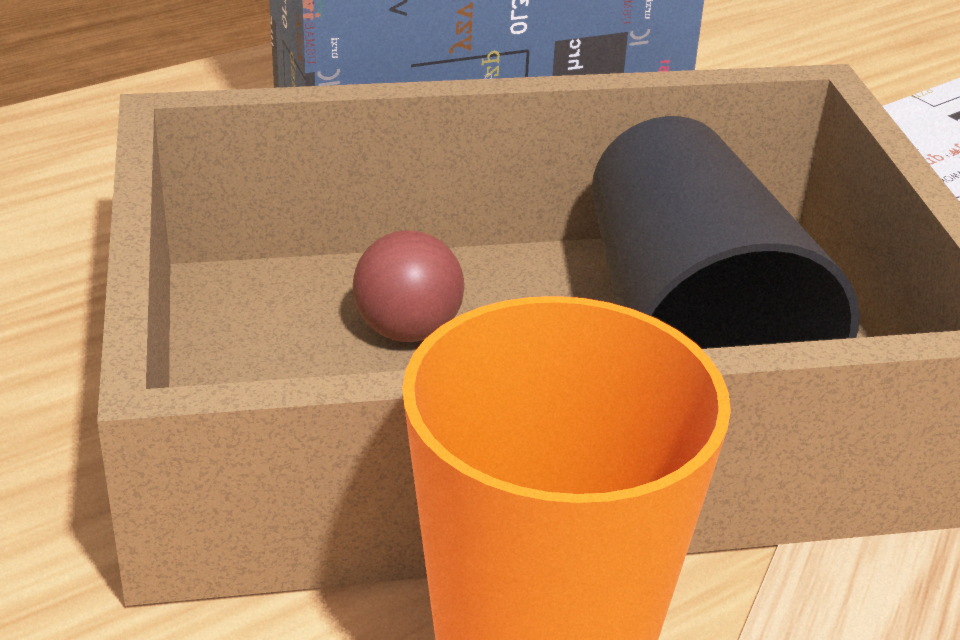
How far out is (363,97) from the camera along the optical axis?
22.85 inches

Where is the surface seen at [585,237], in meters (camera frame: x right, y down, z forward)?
(0.046, -0.036, 0.635)

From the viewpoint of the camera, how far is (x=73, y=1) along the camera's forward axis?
300.8 centimetres

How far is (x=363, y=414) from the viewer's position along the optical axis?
0.430 metres

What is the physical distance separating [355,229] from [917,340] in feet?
0.809

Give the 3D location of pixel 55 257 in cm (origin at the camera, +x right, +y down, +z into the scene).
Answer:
(-17.8, -2.6, 61.9)

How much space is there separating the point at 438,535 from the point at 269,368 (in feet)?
0.642

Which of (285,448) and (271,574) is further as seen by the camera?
(271,574)

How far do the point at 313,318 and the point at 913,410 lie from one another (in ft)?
0.773

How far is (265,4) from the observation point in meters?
3.030

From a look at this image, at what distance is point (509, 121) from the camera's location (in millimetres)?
595

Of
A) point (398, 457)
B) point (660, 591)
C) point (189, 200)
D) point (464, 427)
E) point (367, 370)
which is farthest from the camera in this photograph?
point (189, 200)

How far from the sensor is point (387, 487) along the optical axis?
0.449 metres

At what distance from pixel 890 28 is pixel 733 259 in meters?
0.316

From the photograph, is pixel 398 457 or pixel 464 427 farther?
pixel 398 457

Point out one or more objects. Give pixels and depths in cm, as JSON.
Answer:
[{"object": "cup", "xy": [699, 220], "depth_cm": 50.6}]

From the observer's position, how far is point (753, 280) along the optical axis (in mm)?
573

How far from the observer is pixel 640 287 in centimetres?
50.5
